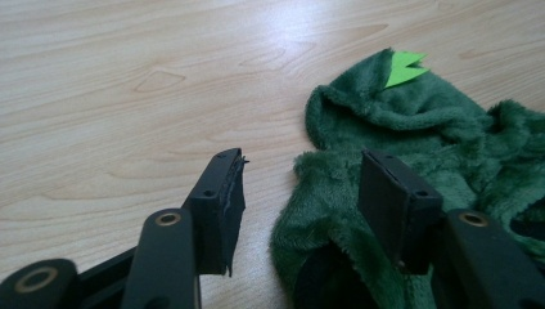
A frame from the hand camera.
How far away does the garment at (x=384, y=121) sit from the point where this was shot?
Looks like 6.1 inches.
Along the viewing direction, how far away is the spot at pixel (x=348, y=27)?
Roughly 8.8 inches from the viewpoint.
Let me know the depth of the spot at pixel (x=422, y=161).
Looks like 5.7 inches.
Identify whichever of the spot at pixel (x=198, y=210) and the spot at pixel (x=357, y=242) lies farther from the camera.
Probably the spot at pixel (x=357, y=242).
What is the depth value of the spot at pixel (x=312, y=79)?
About 7.5 inches.
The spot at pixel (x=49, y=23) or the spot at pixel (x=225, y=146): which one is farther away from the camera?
The spot at pixel (x=49, y=23) is farther.
